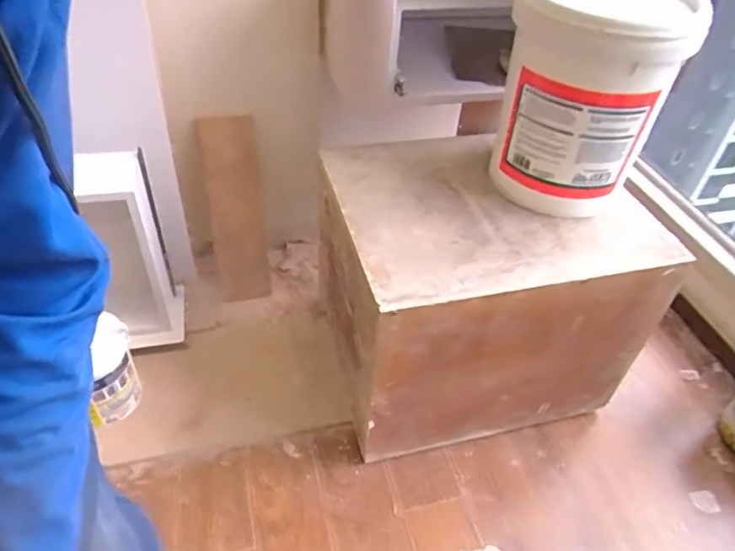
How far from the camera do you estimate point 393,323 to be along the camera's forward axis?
2.988 ft

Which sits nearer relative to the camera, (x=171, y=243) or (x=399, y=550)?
(x=399, y=550)

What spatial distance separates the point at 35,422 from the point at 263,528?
0.884 m

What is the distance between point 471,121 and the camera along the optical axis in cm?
137.3

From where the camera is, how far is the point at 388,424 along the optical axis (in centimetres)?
115.2

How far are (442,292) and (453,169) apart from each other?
1.207ft

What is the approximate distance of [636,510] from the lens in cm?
117.5

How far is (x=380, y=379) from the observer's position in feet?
3.274

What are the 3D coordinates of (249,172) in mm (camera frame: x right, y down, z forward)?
(-301, -264, 1416)

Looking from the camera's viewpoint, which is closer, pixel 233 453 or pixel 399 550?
pixel 399 550

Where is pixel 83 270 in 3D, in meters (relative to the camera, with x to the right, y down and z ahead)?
(-0.169, -0.003, 0.328)

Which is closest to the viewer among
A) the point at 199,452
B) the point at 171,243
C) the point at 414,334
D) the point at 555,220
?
the point at 414,334

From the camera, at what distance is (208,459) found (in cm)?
121.2

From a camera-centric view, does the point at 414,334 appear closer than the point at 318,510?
Yes

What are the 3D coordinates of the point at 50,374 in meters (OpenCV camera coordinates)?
(-0.190, 0.059, 0.331)

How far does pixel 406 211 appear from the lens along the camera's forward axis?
1.079m

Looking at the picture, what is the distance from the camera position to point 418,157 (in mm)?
1217

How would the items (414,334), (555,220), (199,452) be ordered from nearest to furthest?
(414,334) < (555,220) < (199,452)

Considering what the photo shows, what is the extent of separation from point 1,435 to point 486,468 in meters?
1.081

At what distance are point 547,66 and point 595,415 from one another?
850 mm

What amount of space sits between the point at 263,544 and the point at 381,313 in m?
0.558

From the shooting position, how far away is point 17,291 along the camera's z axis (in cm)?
31.4

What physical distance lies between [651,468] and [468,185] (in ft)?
2.726
